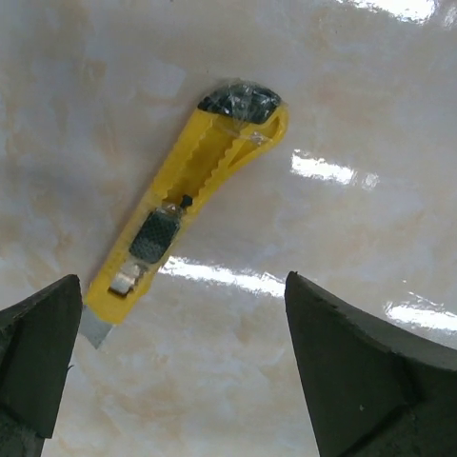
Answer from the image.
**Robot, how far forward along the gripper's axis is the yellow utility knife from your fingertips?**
4 cm

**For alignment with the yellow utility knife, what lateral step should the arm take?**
Right 2 cm

